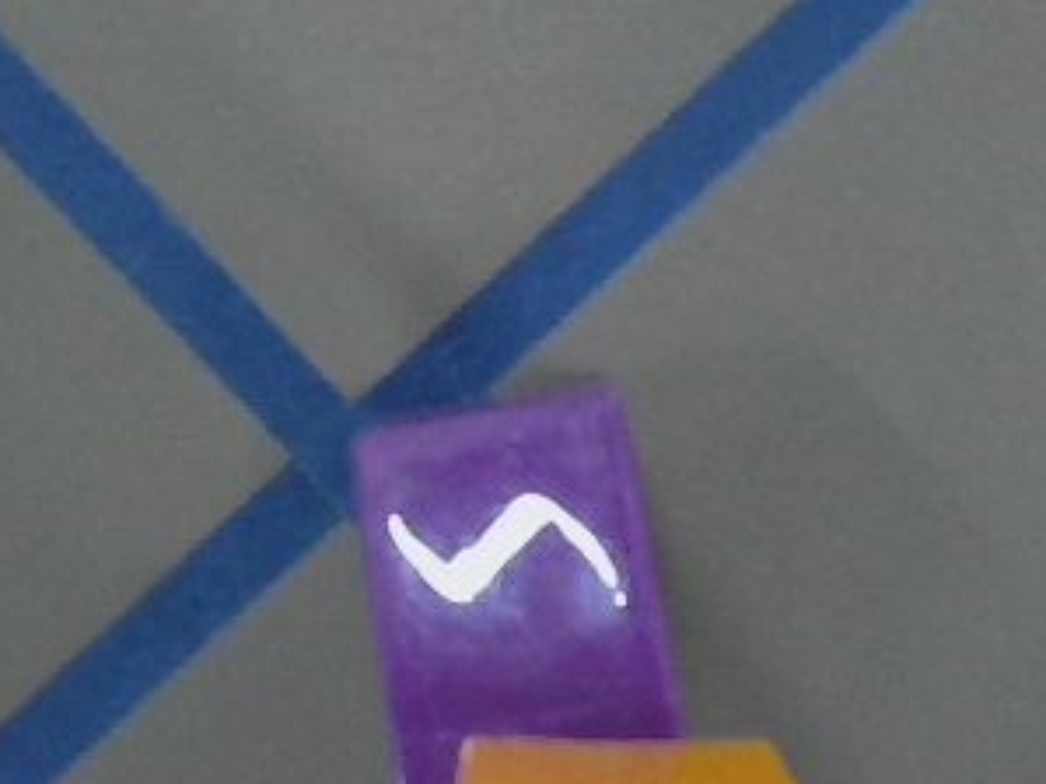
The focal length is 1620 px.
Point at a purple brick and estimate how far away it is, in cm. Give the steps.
Position in the image: (502, 512)
Edges: (394, 717), (670, 672)
Size in pixels = √((670 − 394)² + (717 − 672)²) = 280 px
Real size ≈ 2.9 cm
Depth = focal length × real size ÷ size in pixels = 1620 × 2.9 ÷ 280 = 16.8 cm
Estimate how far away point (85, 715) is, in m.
0.202
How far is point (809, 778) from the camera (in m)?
0.198
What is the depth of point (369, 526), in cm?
17.0
